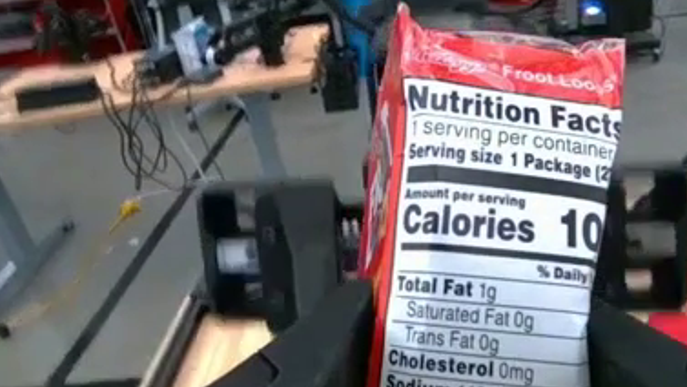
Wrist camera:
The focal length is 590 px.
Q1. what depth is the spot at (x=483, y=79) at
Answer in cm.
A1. 9 centimeters

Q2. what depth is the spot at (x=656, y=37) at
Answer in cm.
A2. 371 centimeters

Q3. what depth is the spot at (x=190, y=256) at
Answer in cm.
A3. 261 centimeters

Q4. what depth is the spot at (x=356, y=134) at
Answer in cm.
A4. 347 centimeters

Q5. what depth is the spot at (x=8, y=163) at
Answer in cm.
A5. 399 centimeters

